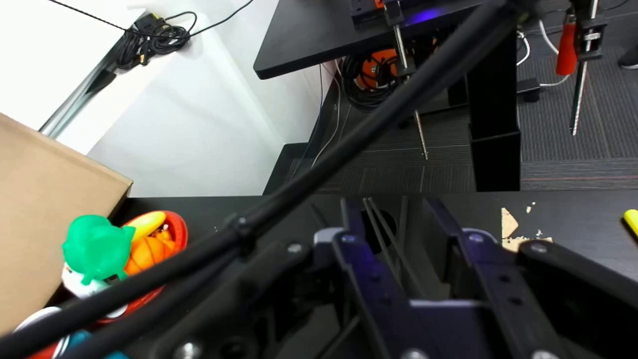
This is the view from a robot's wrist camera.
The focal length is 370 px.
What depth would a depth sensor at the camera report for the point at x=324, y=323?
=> 16.4 in
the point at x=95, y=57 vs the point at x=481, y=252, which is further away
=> The point at x=95, y=57
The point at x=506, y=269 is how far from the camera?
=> 4.0 in
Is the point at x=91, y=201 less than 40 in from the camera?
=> Yes
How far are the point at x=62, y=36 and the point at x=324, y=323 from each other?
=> 49.0 in
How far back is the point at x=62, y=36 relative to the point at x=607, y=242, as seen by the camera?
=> 30.4 in
